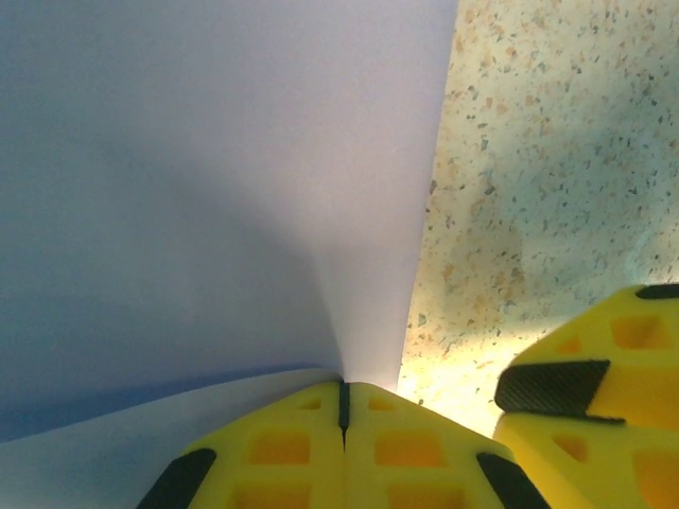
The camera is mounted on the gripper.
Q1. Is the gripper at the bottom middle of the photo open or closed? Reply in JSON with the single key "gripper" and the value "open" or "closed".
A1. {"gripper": "closed"}

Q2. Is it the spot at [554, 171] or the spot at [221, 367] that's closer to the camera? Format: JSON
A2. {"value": "spot at [221, 367]"}

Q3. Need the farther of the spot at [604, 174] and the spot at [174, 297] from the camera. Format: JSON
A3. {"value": "spot at [604, 174]"}

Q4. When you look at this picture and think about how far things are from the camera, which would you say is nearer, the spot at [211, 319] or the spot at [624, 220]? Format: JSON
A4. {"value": "spot at [211, 319]"}

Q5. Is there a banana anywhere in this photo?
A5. No, there is no banana in the photo.

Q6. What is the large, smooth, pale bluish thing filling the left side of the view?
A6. A sheet of paper

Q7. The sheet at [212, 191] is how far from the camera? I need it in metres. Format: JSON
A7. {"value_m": 0.070}

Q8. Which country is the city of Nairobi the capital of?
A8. Nairobi is the capital of Kenya.

